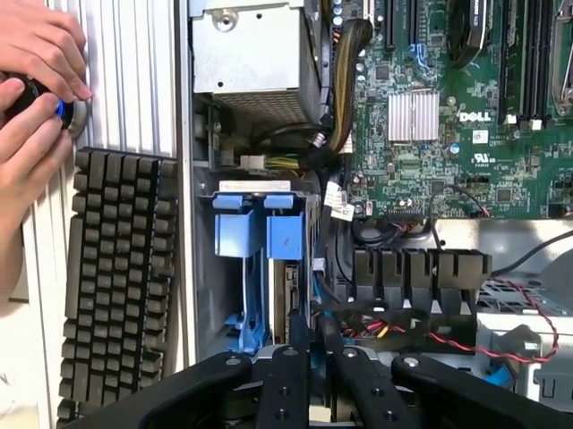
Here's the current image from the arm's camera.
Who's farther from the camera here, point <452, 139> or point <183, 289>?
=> Point <452, 139>.
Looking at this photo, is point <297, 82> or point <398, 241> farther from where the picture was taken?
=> Point <398, 241>.
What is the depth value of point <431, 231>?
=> 34.4 cm.
